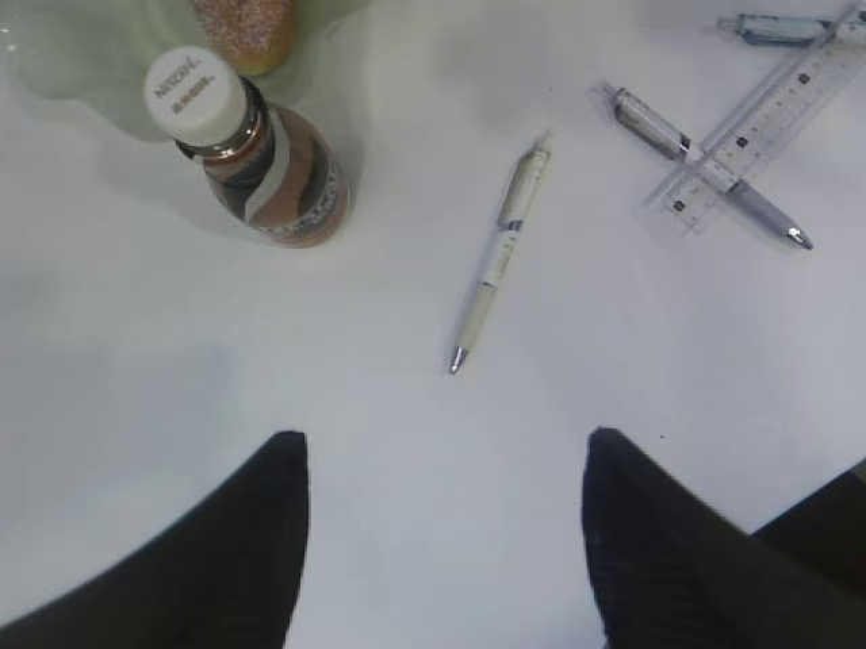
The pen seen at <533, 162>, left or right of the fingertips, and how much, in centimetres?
right by 5.2 cm

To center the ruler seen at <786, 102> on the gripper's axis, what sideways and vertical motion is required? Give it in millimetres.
right by 191 mm, then up by 43 mm

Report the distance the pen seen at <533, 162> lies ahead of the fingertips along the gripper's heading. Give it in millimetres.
279 mm

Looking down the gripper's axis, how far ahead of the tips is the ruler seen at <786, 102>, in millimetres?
286 mm

